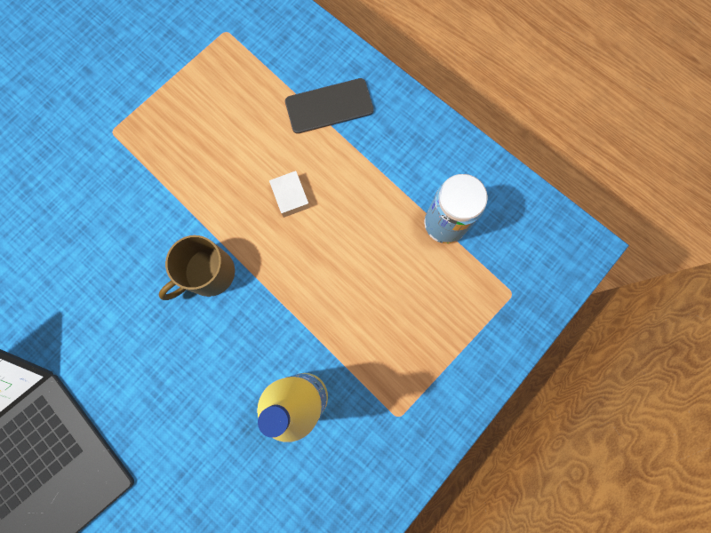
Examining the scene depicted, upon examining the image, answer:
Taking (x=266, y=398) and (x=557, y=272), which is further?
(x=557, y=272)

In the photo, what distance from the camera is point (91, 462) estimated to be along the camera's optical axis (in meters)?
0.756

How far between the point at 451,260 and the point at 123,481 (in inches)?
24.40

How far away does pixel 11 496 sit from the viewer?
0.747 m

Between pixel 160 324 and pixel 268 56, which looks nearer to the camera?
pixel 160 324

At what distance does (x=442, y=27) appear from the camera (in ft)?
5.982

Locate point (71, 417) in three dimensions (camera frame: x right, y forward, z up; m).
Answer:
(-0.443, 0.768, -0.236)

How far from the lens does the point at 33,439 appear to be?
2.497 ft

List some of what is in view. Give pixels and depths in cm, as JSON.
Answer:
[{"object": "block", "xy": [289, 194], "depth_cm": 81.8}, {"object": "phone", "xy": [329, 106], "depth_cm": 86.5}, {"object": "bottle", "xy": [291, 407], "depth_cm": 53.9}, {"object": "jar", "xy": [455, 208], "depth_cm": 69.0}]

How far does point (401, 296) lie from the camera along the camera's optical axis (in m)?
0.813

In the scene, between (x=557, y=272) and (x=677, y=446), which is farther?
(x=557, y=272)

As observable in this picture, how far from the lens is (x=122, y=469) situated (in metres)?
0.755

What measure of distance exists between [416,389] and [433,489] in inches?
6.00

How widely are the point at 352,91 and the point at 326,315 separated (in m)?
0.397

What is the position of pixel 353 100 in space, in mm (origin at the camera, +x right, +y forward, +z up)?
(-4, 867, 292)

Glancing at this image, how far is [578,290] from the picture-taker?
0.815 m

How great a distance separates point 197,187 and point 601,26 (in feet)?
5.606

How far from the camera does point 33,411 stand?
76.8 cm
